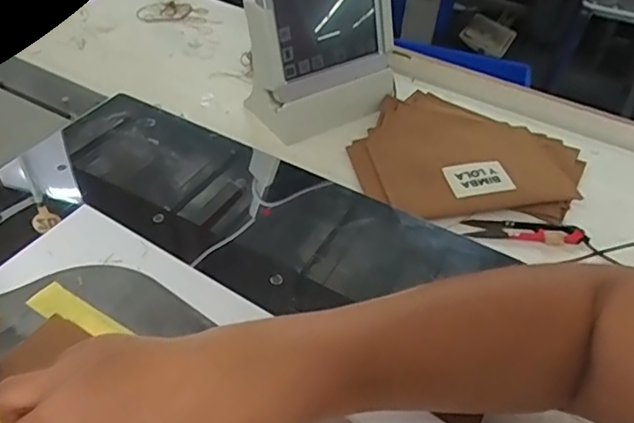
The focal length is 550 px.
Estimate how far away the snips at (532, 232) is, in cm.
49.8
